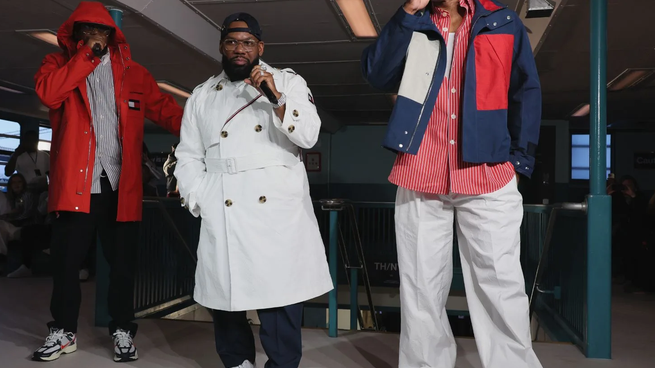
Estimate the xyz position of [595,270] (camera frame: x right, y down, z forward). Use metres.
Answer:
(1.57, 0.50, 3.83)

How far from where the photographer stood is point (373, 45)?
2.69m

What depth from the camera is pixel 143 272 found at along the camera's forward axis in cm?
488

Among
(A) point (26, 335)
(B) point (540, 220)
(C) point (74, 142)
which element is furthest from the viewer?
(B) point (540, 220)

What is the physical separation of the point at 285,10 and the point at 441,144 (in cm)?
435

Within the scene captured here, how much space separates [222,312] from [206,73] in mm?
6999

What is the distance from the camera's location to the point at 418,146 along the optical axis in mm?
2593

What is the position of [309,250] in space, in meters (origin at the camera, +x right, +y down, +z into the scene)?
(-0.08, 0.29, 2.80)

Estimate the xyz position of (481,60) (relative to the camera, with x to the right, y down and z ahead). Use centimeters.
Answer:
(59, -47, 249)

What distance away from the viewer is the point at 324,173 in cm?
1694

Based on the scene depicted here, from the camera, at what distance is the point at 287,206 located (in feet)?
9.02

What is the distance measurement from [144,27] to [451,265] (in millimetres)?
5182

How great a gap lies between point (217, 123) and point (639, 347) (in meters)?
2.98

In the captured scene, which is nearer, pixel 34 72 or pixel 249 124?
pixel 249 124

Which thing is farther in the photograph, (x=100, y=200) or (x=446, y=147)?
(x=100, y=200)

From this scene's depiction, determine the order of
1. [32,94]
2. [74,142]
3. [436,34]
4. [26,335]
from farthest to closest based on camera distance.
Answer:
[32,94], [26,335], [74,142], [436,34]

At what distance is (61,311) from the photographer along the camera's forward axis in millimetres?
3438

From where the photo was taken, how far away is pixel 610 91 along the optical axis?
36.3ft

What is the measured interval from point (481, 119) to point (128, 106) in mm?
2000

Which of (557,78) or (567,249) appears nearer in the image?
(567,249)

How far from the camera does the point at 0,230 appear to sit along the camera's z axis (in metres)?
7.18

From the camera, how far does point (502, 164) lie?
2.50 meters

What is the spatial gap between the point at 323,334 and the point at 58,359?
1.56 meters
